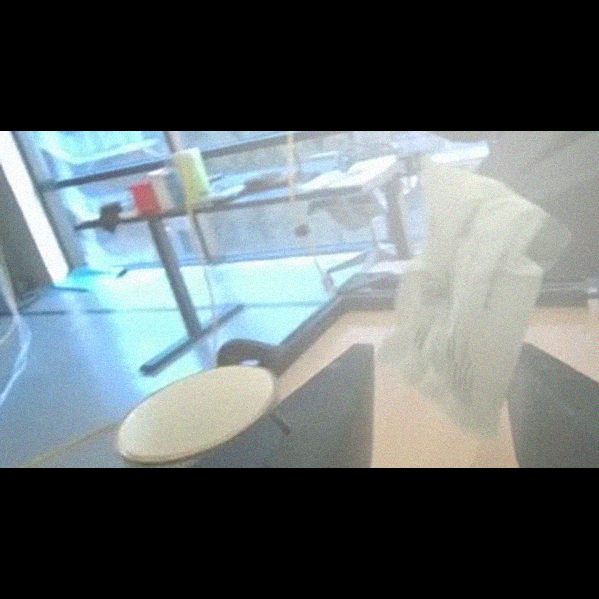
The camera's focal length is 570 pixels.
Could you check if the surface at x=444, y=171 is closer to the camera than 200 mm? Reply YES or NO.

YES

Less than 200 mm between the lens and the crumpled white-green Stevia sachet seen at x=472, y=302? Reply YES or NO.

YES

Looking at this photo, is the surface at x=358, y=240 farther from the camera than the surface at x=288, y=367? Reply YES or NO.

YES

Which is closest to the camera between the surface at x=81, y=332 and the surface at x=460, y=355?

the surface at x=460, y=355

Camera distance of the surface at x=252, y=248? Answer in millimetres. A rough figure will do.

around 4096 mm

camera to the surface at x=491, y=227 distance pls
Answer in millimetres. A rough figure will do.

around 98 mm

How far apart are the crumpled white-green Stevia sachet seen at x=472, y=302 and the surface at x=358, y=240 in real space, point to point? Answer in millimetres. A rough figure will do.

around 3345 mm

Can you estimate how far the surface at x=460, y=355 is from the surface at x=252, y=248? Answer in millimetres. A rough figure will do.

around 4018 mm

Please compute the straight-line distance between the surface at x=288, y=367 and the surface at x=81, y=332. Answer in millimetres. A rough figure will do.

around 3538 mm

